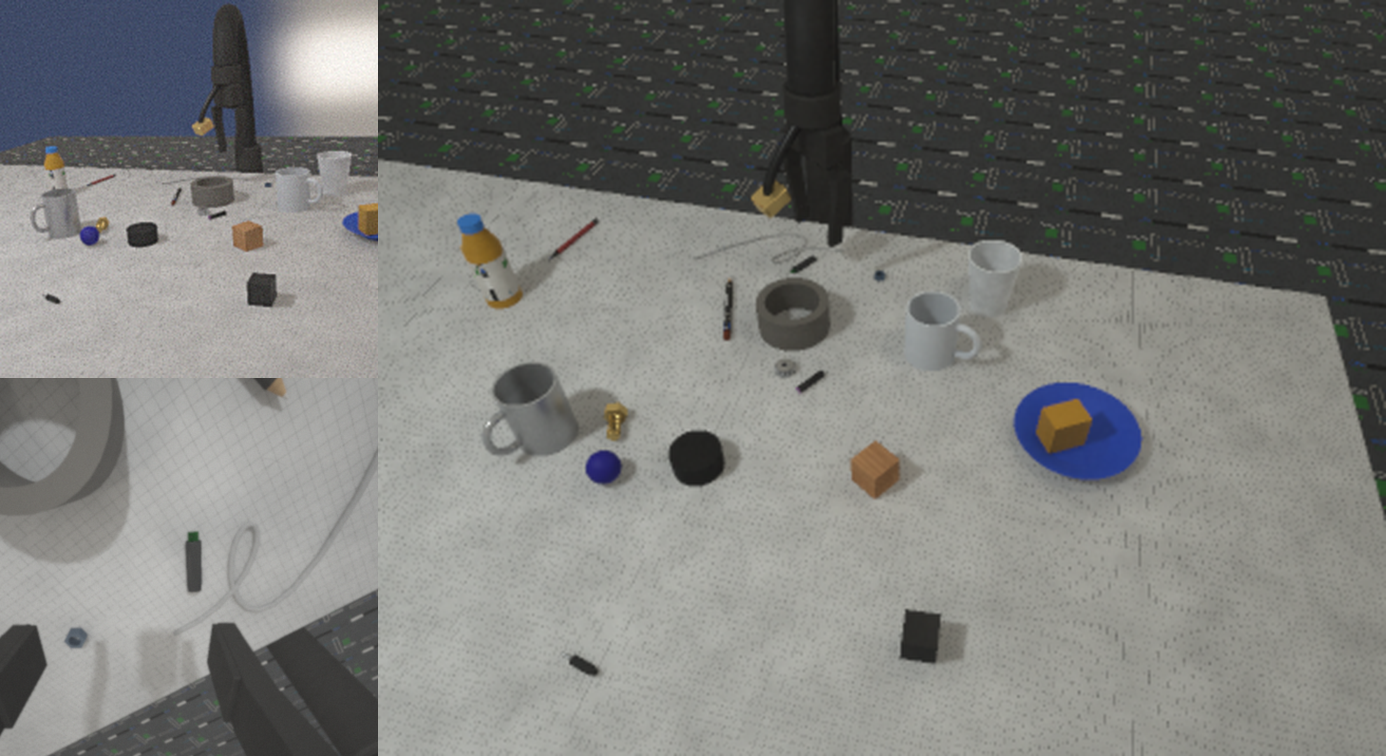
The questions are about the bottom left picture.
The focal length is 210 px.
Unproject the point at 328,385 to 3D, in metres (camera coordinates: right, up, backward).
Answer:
(0.082, 0.109, -0.142)

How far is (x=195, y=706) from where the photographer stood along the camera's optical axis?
1430 millimetres

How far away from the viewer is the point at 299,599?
0.668 ft

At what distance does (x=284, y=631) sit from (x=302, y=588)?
4.7 centimetres

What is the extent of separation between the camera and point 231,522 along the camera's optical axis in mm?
165

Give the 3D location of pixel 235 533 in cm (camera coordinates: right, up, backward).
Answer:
(3.4, 2.5, -16.7)

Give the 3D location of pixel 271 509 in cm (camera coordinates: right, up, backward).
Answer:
(5.9, 4.2, -16.6)

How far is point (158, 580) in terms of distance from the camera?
6.81 inches

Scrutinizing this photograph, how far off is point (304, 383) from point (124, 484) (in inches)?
4.85

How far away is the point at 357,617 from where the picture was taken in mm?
1326

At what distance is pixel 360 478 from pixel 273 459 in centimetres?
6.7

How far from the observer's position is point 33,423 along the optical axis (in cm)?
11.9

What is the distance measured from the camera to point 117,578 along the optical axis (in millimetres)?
166

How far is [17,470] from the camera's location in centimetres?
12.6

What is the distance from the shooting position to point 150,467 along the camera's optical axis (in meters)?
0.140
